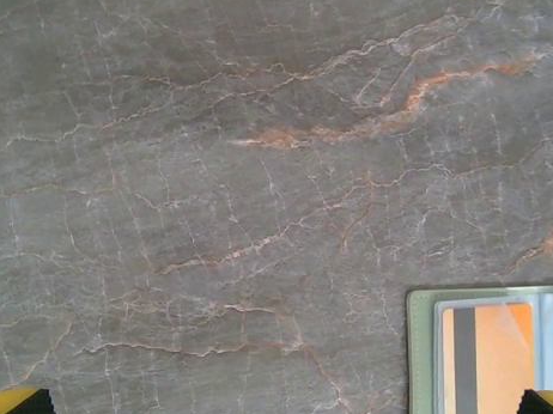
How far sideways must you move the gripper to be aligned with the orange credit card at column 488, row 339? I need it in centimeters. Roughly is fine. To line the gripper up with the orange credit card at column 488, row 339, it needs to move 11 cm to the right.
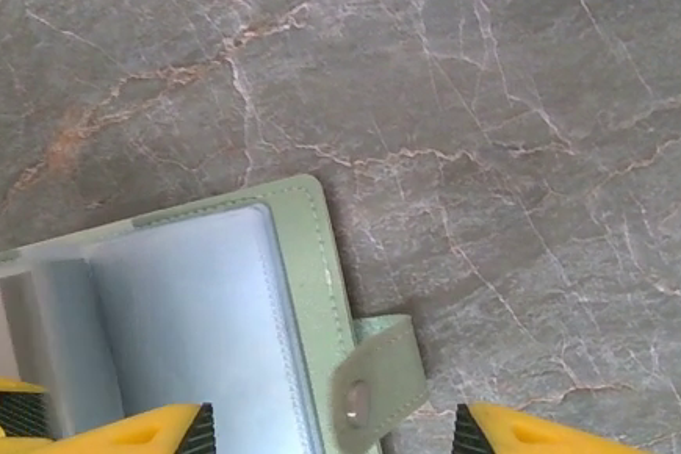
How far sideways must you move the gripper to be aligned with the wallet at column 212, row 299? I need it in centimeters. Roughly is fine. To line the gripper up with the wallet at column 212, row 299, it needs to move 4 cm to the left.
